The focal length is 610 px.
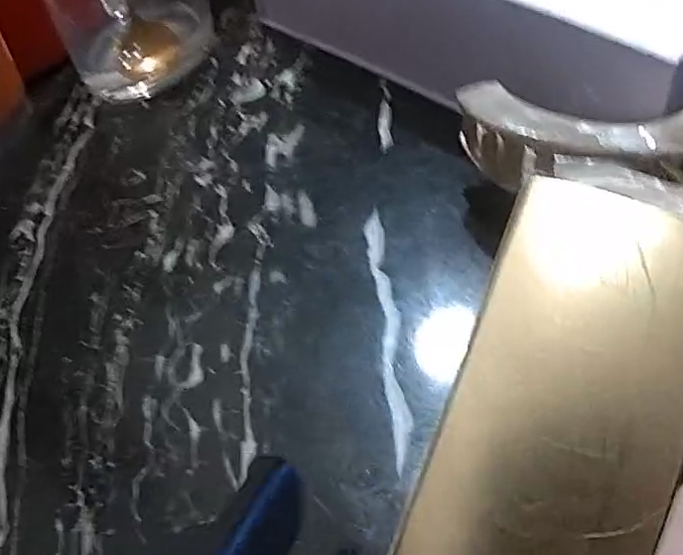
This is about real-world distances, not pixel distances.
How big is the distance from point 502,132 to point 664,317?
8.9cm

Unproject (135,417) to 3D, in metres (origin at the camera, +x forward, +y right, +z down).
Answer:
(0.175, -0.064, 0.041)

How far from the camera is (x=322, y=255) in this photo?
0.199 metres

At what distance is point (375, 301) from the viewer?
185mm

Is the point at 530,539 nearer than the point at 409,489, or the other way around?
the point at 530,539

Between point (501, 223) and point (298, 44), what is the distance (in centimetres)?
15.4

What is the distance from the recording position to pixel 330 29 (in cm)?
26.5

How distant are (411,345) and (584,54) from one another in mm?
104

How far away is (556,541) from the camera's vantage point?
0.298 ft

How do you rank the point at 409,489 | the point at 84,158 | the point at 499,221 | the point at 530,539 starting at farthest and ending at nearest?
the point at 84,158 > the point at 499,221 > the point at 409,489 > the point at 530,539

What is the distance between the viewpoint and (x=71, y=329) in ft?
0.659

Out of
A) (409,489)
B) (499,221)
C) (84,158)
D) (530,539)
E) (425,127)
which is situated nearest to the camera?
(530,539)

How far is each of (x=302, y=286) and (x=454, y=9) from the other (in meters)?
0.110

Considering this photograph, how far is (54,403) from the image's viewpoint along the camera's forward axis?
183 mm

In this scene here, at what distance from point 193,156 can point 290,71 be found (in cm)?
6.3

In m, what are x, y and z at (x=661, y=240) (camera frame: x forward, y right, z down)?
(0.101, 0.058, -0.007)

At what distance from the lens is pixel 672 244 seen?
3.93 inches

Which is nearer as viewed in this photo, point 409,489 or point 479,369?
point 479,369

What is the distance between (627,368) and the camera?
9.6 cm

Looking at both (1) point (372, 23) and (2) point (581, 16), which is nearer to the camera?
(1) point (372, 23)

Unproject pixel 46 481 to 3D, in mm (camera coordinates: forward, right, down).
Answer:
(167, -96, 60)

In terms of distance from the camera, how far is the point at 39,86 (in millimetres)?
317

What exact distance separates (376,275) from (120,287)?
0.092 metres
